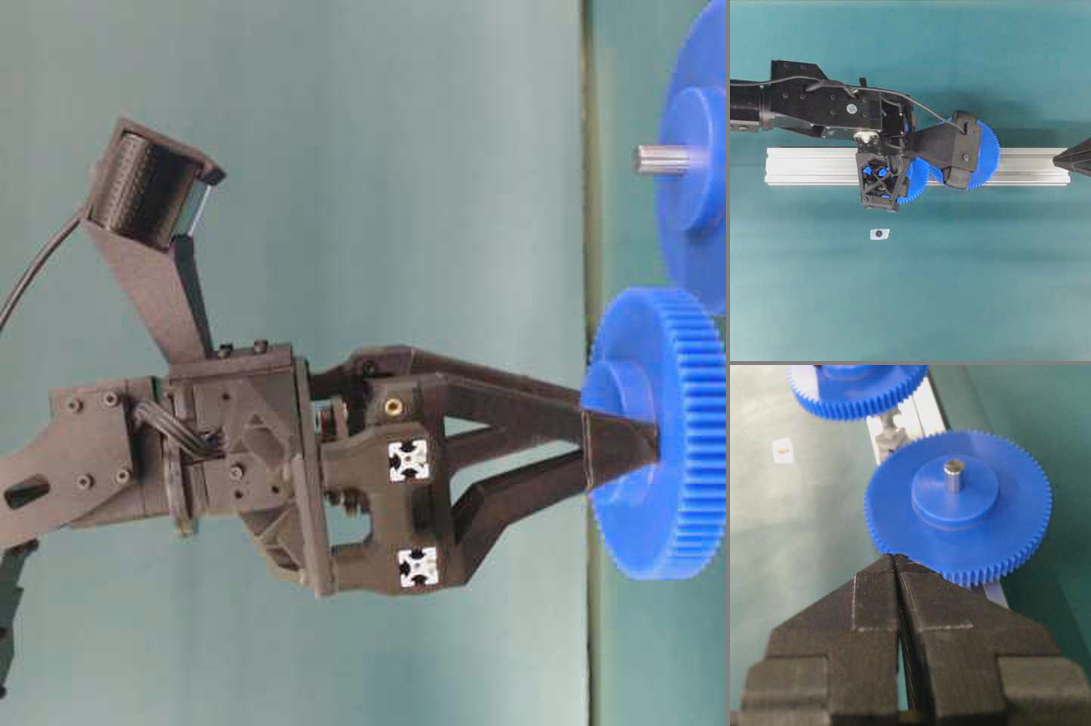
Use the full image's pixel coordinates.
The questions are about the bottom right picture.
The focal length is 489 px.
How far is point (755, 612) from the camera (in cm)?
35.0
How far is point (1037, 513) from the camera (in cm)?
29.9
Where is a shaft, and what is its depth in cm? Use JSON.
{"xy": [894, 420], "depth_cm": 40.7}
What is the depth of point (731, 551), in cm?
38.3
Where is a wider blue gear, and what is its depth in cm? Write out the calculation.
Location: (959, 508)
Opposite edges: (877, 468), (1042, 537)
Size in the image = sqrt((1042 - 877)^2 + (537 - 468)^2) = 179 px
Real size ≈ 11.9 cm
Distance = focal length * real size / size in the image = 489 * 11.9 / 179 = 32.5 cm
